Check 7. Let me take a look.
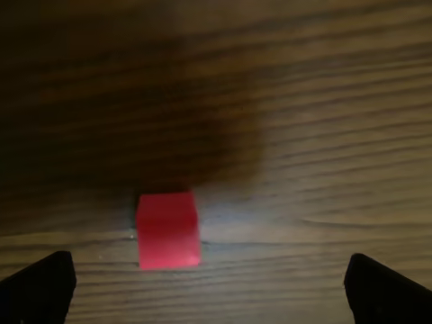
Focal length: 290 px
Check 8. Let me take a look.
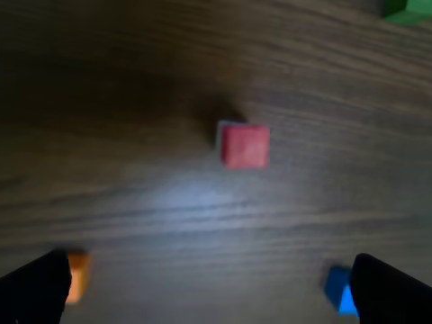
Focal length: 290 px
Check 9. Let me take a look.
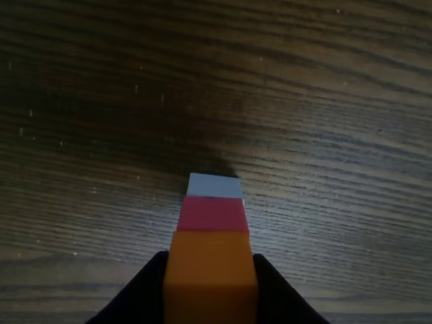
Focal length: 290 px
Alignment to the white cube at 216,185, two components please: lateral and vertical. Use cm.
right 0.2 cm and up 0.3 cm
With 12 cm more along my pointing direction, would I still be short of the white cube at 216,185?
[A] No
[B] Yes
[A]
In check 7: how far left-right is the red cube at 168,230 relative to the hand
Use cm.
left 1.7 cm
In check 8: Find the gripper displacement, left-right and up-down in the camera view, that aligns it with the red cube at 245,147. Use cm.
right 1.7 cm and up 0.5 cm
